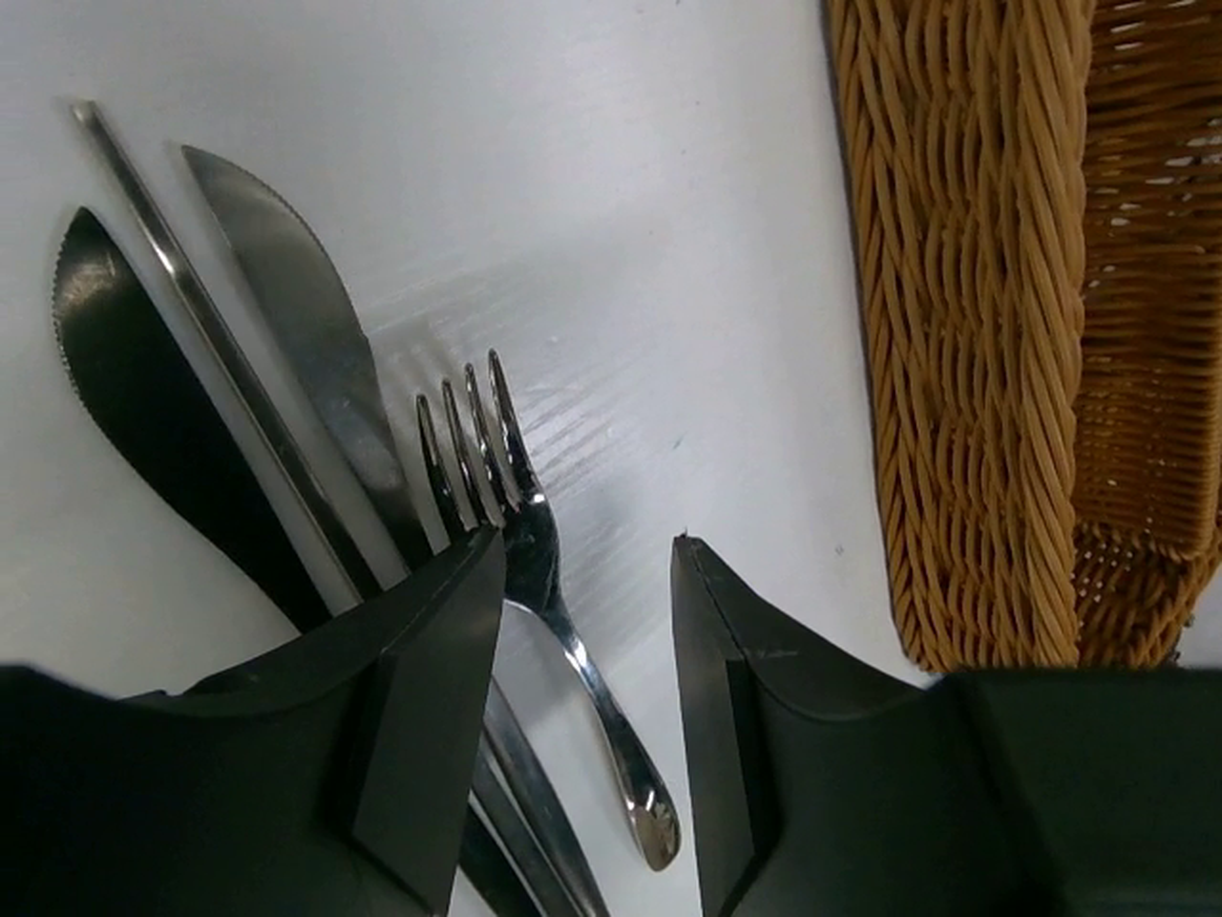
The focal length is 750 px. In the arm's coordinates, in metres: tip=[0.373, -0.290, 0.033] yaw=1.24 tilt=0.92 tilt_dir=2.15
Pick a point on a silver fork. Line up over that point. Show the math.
Silver fork: pixel (501, 501)
Where the gripper would land: (534, 530)
Error right in the picture ≈ -0.008 m
Error up in the picture ≈ 0.008 m
Picture right, in the arm's axes = (cos(yaw), sin(yaw)) = (cos(1.24), sin(1.24)) = (0.325, 0.946)
Picture up, in the arm's axes = (-sin(yaw), cos(yaw)) = (-0.946, 0.325)
Move = error right × picture right + error up × picture up = -0.008 × (0.325, 0.946) + 0.008 × (-0.946, 0.325) = (-0.010, -0.005) m
Goal = tip + move = (0.373, -0.290) + (-0.010, -0.005) = (0.363, -0.295) m
Distance to move = √((-0.010)² + (-0.005)²) = 0.011 m
Lined up before the move (within 0.02 m)? 0.011 < 0.02, so yes
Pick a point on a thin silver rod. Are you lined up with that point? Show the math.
Thin silver rod: pixel (191, 306)
Where the gripper would land: (534, 530)
Error right in the picture ≈ -0.063 m
Error up in the picture ≈ 0.047 m
Picture right, in the arm's axes = (cos(yaw), sin(yaw)) = (cos(1.24), sin(1.24)) = (0.325, 0.946)
Picture up, in the arm's axes = (-sin(yaw), cos(yaw)) = (-0.946, 0.325)
Move = error right × picture right + error up × picture up = -0.063 × (0.325, 0.946) + 0.047 × (-0.946, 0.325) = (-0.065, -0.044) m
Goal = tip + move = (0.373, -0.290) + (-0.065, -0.044) = (0.308, -0.334) m
Distance to move = √((-0.065)² + (-0.044)²) = 0.078 m
Lined up (within 0.02 m)? 0.078 ≥ 0.02, so no
